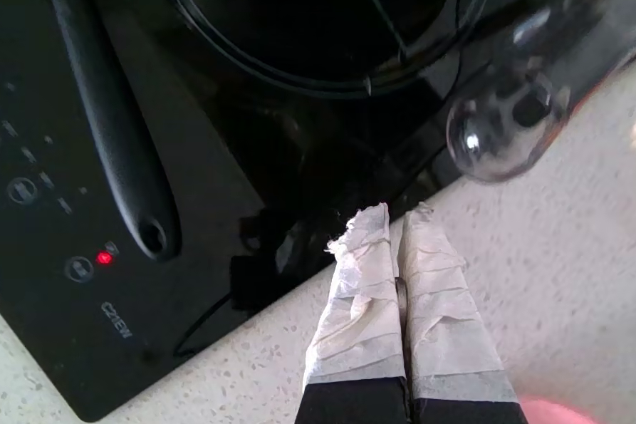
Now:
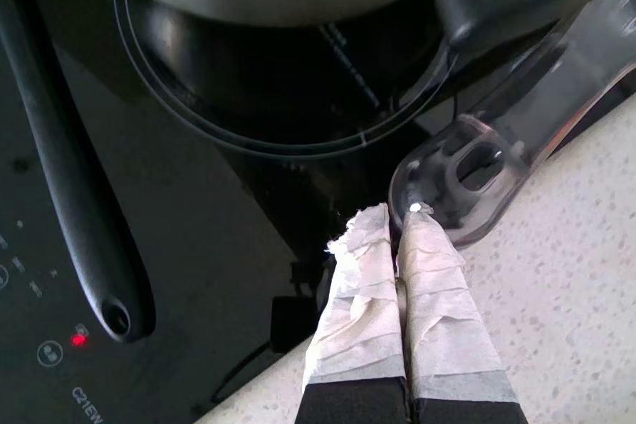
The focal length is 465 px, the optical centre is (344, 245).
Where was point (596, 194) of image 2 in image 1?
[589, 152]
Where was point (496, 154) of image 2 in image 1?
[547, 97]
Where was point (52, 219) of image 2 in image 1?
[82, 136]
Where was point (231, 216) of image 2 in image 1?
[261, 147]
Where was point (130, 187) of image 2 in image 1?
[162, 110]
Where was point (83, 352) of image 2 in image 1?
[113, 269]
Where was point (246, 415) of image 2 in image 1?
[267, 335]
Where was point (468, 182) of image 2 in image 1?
[519, 122]
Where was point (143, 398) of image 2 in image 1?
[171, 316]
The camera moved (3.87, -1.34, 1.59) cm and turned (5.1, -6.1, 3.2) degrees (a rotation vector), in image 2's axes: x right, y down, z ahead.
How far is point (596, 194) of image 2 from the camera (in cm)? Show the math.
In image 1: (589, 152)
Lens distortion: small
With the camera's turn undone = (589, 152) rotated by (-5.1, 6.1, -3.2) degrees = (647, 174)
Disparity in x = 647 − 596 = 51 px
Pixels from centre = 647 − 344 = 303 px
Depth = (focal length × move right − pixels from centre × move ahead) ÷ disparity = (465 × 3.87 − 303 × 1.59) ÷ 51 = (1799.55 − 481.77) ÷ 51 = 1317.78 ÷ 51 = 25.8 cm
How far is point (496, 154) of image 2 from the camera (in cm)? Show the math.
In image 1: (547, 97)
Lens distortion: small
With the camera's turn undone = (547, 97) rotated by (-5.1, 6.1, -3.2) degrees = (595, 122)
Disparity in x = 595 − 496 = 99 px
Pixels from centre = 595 − 344 = 251 px
Depth = (focal length × move right − pixels from centre × move ahead) ÷ disparity = (465 × 3.87 − 251 × 1.59) ÷ 99 = (1799.55 − 399.09) ÷ 99 = 1400.46 ÷ 99 = 14.1 cm
